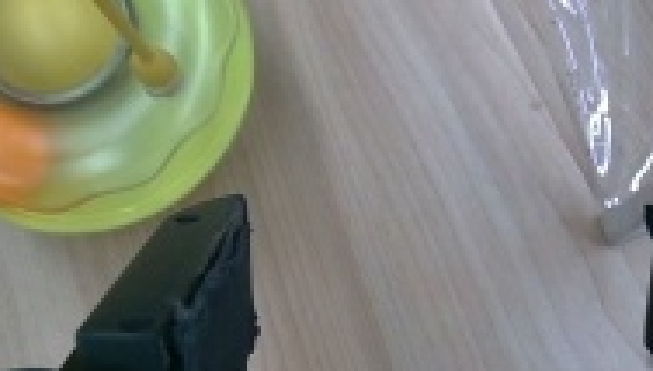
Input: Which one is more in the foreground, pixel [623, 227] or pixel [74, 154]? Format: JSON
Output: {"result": "pixel [74, 154]"}
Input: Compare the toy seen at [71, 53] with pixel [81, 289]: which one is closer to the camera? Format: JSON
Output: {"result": "toy seen at [71, 53]"}
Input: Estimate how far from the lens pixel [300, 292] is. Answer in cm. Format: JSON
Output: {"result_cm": 22.5}
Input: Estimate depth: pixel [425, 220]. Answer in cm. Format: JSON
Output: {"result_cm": 23.2}
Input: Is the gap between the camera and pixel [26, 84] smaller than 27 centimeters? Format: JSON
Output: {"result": true}
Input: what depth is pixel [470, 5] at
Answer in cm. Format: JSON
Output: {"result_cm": 25.1}
